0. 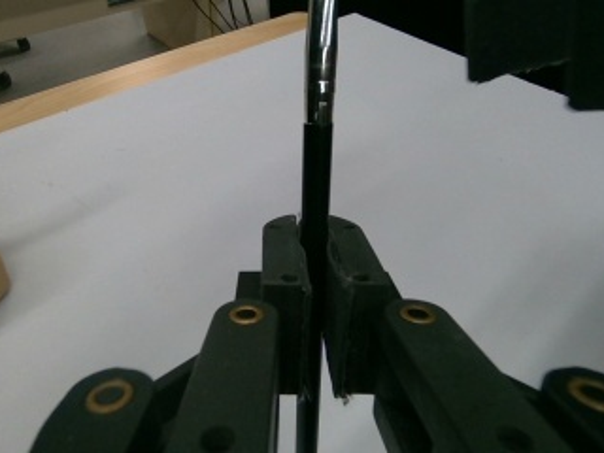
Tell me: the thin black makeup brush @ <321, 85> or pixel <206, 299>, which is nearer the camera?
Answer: the thin black makeup brush @ <321, 85>
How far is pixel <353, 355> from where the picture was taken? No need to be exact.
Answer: 3 in
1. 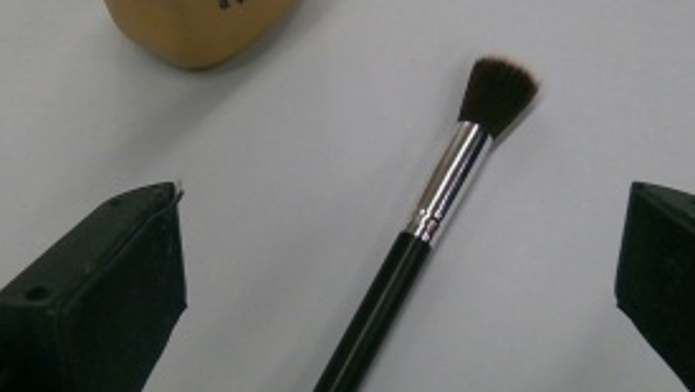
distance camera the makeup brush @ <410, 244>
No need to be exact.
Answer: 7 in
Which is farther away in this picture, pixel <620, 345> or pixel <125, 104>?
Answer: pixel <125, 104>
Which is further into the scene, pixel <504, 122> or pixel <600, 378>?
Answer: pixel <504, 122>
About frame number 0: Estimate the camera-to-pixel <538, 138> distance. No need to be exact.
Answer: 15 in
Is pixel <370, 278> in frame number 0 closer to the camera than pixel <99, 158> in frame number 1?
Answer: yes
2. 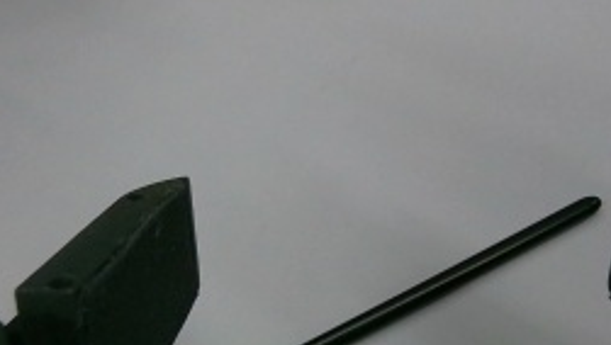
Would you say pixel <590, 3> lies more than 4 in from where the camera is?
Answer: yes
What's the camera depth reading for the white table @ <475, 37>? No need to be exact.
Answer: 8 in
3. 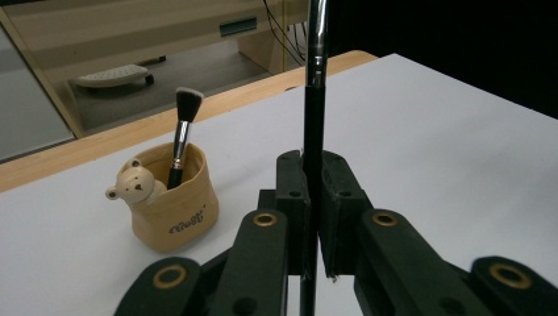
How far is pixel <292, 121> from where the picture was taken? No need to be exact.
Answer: 17 in
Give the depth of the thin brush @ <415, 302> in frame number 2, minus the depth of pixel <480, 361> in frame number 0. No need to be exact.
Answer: 3 in
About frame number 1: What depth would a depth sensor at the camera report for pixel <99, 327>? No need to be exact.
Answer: 3 in
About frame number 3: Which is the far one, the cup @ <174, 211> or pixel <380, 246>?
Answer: the cup @ <174, 211>
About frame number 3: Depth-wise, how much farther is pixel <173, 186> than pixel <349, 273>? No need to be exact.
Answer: 7 in
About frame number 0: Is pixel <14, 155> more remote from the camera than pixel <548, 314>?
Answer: yes
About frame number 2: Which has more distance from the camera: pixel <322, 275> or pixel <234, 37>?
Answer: pixel <234, 37>
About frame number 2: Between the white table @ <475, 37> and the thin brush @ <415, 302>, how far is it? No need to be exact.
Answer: 4 in
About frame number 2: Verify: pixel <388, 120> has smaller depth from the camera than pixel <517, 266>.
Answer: no
